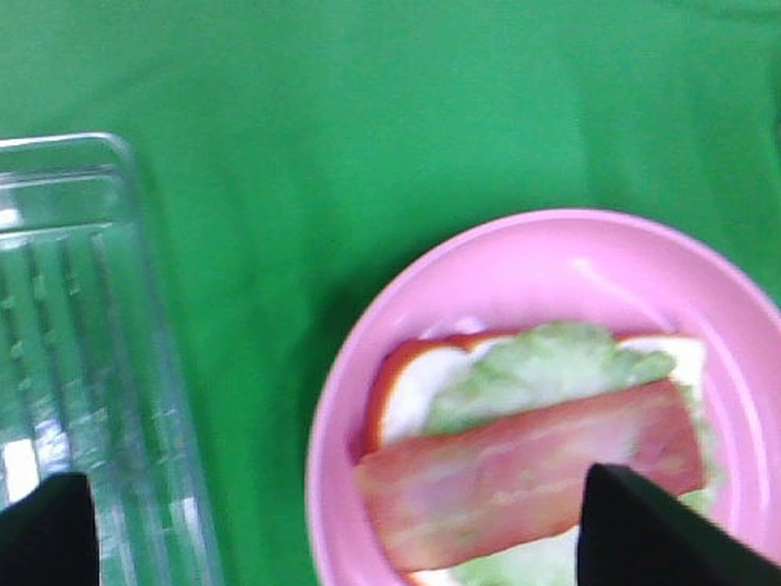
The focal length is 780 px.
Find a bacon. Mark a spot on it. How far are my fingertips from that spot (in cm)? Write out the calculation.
Where the fingertips would meet: at (336, 524), depth ~ 12.1 cm
Bacon: at (450, 499), depth ~ 26.4 cm
Forward = object depth - fingertip depth = 26.4 - 12.1 = 14.3 cm
Right of the fingertips ~ 3.9 cm
Down from the fingertips ~ 2.9 cm
Distance = sqrt(forward**2 + right**2 + down**2) = sqrt(14.3**2 + 3.9**2 + 2.9**2) = 15.1 cm
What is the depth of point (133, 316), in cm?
27.8
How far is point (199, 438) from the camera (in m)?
0.281
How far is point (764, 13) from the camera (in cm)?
35.4
